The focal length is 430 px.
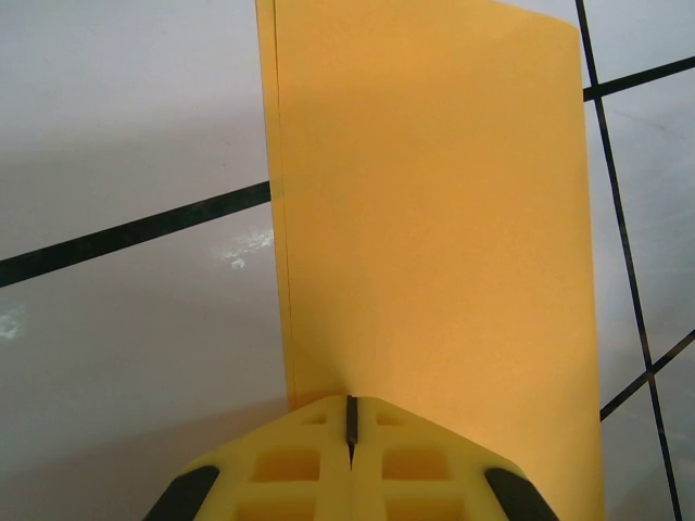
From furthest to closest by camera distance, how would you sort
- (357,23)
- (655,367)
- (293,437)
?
(655,367), (357,23), (293,437)

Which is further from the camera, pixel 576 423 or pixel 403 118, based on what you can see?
pixel 576 423

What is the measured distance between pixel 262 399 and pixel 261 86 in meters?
0.063

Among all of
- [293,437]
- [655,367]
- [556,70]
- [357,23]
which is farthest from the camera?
[655,367]

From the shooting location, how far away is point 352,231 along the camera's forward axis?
0.095 m

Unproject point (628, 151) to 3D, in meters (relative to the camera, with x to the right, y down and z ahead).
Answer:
(0.095, -0.038, 0.143)

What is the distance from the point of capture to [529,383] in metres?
0.123

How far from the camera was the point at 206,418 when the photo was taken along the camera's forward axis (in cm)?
8.2

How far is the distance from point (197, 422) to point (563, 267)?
109mm

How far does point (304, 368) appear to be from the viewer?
9.1cm

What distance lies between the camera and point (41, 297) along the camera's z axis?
70 millimetres

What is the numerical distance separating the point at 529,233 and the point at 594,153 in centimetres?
4.0

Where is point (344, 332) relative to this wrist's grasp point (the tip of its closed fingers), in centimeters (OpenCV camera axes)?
(-0.2, -1.9, 0.1)

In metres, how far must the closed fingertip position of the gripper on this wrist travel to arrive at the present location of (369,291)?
0.028

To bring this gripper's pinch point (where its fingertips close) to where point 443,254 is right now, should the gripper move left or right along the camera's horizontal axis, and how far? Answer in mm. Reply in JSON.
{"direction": "right", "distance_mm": 23}

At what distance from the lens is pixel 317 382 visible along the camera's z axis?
0.304 feet

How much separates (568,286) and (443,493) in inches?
3.67

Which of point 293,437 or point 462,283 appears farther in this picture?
point 462,283

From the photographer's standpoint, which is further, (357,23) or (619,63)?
(619,63)

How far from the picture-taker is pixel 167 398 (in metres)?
0.079

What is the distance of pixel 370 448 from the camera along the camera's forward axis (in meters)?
0.069

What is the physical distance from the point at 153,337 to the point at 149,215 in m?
0.022

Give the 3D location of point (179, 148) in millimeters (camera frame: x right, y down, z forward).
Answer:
(-30, -21, 78)

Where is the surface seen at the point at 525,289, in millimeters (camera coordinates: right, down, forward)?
(51, 7, 121)

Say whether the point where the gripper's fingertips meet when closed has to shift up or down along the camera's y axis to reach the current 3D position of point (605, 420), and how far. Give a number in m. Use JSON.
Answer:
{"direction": "down", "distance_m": 0.018}

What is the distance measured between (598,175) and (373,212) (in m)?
0.085

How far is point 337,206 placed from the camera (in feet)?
0.307
